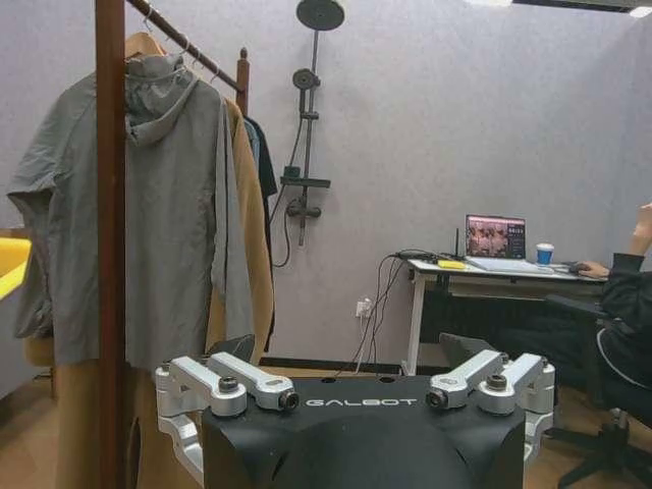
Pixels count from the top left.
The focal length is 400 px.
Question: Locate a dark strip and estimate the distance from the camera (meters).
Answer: (264, 158), 1.08 m

